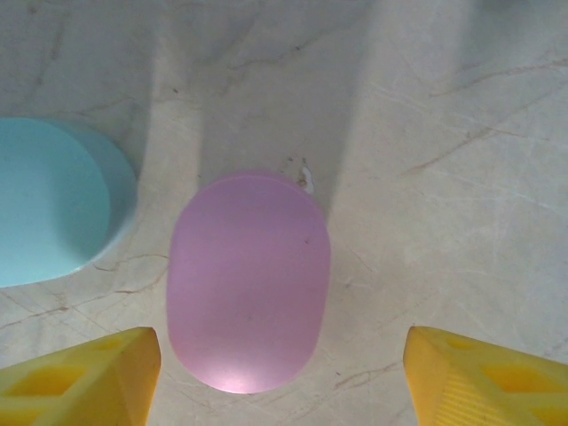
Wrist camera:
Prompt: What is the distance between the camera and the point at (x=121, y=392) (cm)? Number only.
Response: 7.4

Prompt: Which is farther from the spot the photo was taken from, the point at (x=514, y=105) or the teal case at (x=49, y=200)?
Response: point at (x=514, y=105)

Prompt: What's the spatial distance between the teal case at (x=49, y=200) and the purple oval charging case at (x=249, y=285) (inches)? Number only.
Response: 2.0

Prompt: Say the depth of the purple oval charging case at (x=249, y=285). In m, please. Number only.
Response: 0.089

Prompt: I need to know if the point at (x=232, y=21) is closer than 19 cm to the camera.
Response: yes

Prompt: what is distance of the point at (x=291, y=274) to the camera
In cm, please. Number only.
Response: 9.0

